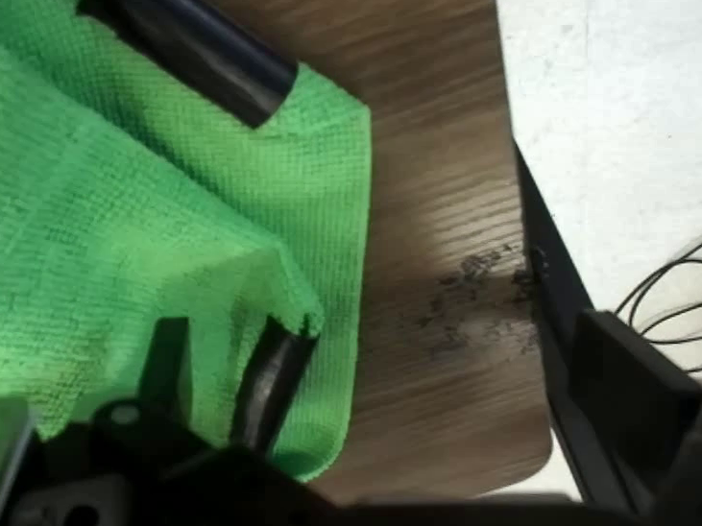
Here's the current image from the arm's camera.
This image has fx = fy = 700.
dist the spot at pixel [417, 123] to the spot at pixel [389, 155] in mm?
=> Approximately 11 millimetres
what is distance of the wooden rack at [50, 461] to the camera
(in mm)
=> No wooden rack in this image
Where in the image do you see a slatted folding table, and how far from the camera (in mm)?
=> Not found
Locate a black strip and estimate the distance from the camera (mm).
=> [272, 389], 204 millimetres
